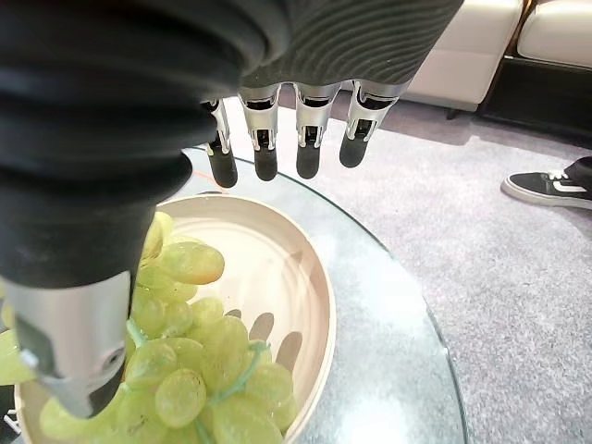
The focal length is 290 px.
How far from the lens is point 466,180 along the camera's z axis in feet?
3.02

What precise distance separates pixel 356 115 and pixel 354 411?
0.19 meters

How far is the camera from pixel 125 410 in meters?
0.10

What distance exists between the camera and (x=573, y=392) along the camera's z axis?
536 mm

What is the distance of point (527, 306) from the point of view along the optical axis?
0.65m

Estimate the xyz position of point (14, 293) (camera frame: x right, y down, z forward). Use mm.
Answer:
(-46, 10, 50)

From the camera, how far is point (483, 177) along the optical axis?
0.93m

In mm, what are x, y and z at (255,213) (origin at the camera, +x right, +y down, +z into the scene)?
(-22, -20, 243)

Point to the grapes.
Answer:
(190, 371)

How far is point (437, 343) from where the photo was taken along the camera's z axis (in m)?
0.23

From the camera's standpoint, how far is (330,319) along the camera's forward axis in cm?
18.3

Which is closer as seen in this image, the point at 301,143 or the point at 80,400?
the point at 80,400

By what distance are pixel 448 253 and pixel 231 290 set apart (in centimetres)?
70.3

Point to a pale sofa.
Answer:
(472, 47)

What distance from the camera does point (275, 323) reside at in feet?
0.65

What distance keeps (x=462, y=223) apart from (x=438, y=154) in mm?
328

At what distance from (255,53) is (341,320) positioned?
218 millimetres

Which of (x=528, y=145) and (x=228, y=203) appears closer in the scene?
(x=228, y=203)

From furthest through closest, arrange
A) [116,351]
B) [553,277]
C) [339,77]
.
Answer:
[553,277]
[339,77]
[116,351]
